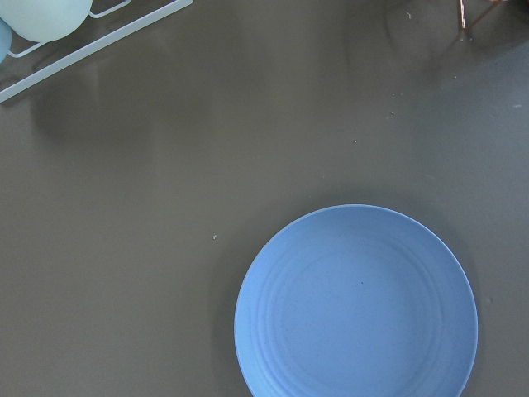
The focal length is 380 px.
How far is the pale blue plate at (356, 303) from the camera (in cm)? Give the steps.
Actual size ≈ 22.7 cm
Edge pixels: (236, 300), (474, 300)
Apparent size = 474 - 236 = 238 px
Depth = focal length × actual size / apparent size = 380 × 22.7 / 238 = 36.2 cm
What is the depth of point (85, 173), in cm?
38.8
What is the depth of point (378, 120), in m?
0.398
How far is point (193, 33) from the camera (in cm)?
40.1
